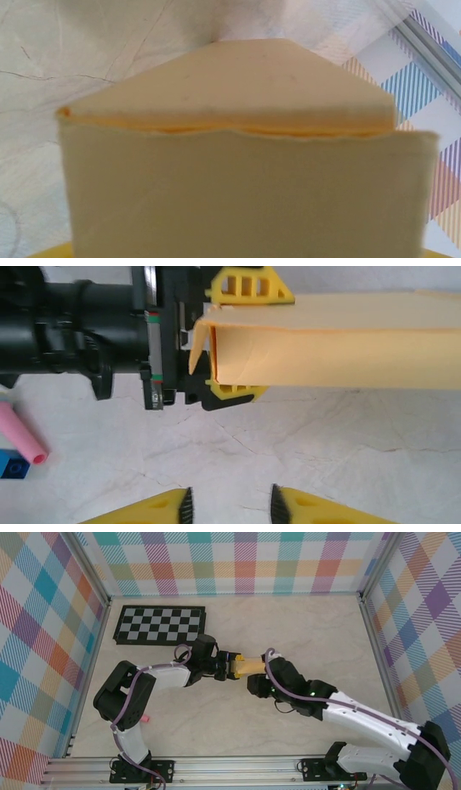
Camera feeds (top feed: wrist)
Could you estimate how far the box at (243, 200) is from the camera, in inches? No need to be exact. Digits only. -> 2
